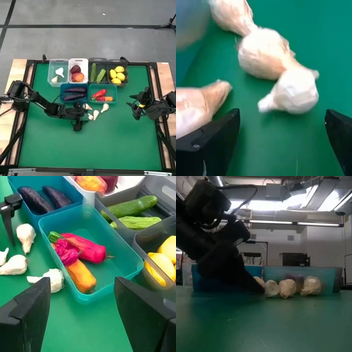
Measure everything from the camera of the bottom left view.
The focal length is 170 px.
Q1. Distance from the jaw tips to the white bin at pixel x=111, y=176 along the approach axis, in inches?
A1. 16.2in

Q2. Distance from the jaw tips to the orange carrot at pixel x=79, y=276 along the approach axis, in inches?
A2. 7.1in

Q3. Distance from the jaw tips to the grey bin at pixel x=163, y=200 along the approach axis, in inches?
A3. 14.0in

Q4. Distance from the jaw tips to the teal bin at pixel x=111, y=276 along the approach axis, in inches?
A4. 8.4in

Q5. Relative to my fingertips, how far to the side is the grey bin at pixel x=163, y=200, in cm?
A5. Right: 23.1cm

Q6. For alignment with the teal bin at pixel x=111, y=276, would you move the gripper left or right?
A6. Right

